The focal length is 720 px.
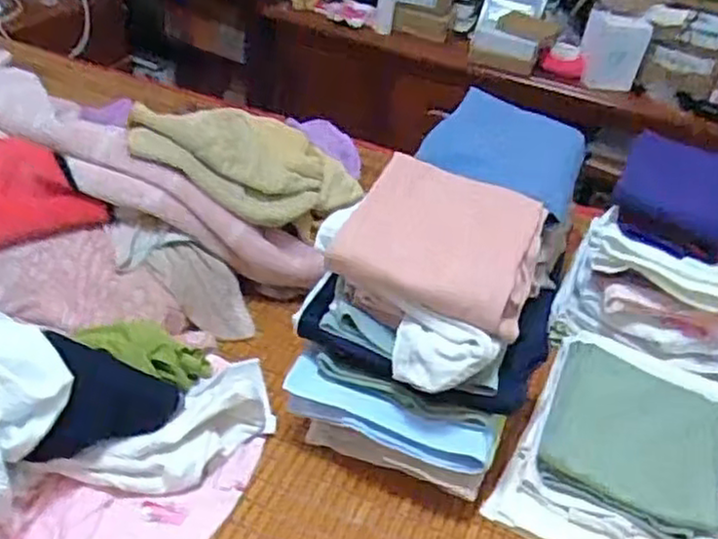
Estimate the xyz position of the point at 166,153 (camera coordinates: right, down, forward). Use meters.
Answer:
(-0.279, -0.167, 1.036)

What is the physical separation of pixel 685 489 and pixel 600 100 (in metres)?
1.205

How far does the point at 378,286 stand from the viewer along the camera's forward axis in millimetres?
808

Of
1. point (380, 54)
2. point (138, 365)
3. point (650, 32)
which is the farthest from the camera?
point (380, 54)

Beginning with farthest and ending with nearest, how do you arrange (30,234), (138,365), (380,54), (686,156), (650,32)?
(380,54) > (650,32) > (686,156) > (30,234) > (138,365)

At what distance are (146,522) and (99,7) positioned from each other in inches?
74.45

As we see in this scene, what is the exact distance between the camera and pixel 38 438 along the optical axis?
2.444ft

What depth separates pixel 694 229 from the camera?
1.055m

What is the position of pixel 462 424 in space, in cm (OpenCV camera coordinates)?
(11.7, 17.6, 82.6)

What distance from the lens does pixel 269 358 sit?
3.509ft

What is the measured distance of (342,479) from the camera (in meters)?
0.888

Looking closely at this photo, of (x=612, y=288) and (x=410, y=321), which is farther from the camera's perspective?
(x=612, y=288)

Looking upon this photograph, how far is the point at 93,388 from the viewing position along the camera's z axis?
80.4cm

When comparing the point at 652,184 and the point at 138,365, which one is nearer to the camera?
the point at 138,365

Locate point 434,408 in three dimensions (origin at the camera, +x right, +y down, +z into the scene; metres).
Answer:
(0.087, 0.160, 0.834)

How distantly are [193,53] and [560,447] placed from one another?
1899 millimetres

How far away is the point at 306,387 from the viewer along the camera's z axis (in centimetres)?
84.9

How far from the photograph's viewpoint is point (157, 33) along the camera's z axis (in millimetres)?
2302

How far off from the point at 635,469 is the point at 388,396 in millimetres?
302

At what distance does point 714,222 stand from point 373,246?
0.560 meters

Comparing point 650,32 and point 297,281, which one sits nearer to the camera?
point 297,281

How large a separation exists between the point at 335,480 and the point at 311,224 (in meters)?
0.434

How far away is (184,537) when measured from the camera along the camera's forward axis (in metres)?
0.808
